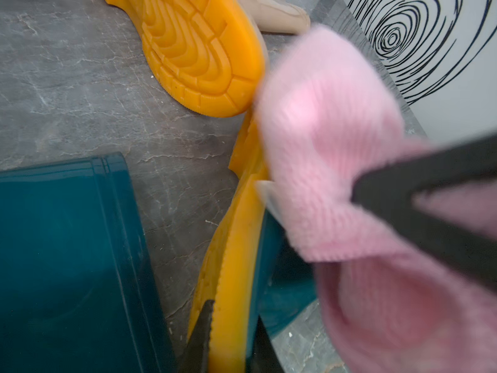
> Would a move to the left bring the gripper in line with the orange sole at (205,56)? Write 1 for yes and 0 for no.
1
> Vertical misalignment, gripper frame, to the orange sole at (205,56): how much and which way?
10.0cm up
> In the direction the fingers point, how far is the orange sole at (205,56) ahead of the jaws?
11.1cm
